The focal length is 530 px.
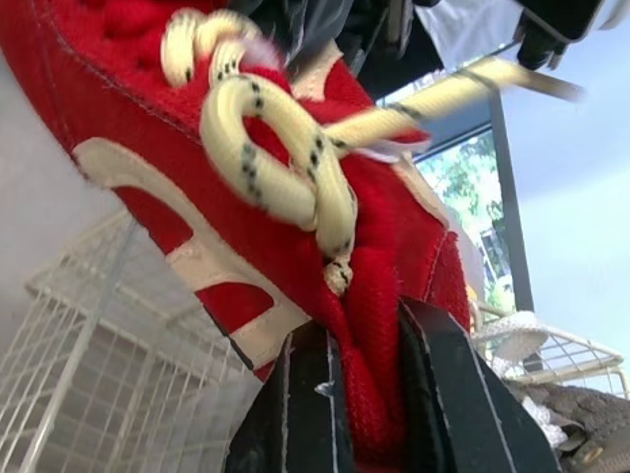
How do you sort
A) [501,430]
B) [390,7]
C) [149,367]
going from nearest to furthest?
[501,430], [390,7], [149,367]

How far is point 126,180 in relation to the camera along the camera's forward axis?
0.10m

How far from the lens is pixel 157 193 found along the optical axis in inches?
3.85

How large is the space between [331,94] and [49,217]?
0.723ft

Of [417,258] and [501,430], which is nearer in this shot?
[501,430]

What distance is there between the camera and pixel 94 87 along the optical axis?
0.10 m

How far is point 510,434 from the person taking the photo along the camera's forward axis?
0.06 m

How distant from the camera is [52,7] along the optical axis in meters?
0.10

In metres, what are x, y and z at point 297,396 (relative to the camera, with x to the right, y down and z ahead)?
(-0.002, 0.021, 0.067)

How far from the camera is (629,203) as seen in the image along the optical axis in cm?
87.2

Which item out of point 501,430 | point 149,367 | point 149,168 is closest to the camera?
point 501,430

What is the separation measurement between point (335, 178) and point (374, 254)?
19mm

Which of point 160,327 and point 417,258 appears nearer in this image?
point 417,258

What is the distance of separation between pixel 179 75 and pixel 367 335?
5.4cm

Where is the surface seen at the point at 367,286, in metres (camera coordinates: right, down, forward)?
(0.008, 0.008, 0.083)

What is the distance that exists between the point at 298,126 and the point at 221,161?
0.041 feet

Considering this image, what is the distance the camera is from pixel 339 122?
0.302ft

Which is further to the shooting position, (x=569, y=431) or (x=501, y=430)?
(x=569, y=431)

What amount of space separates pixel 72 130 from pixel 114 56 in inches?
0.77

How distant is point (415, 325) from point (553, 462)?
0.03m

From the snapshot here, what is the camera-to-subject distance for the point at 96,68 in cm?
9.7

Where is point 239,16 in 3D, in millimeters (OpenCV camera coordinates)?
(-15, -42, 104)

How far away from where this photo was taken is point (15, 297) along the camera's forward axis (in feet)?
0.83
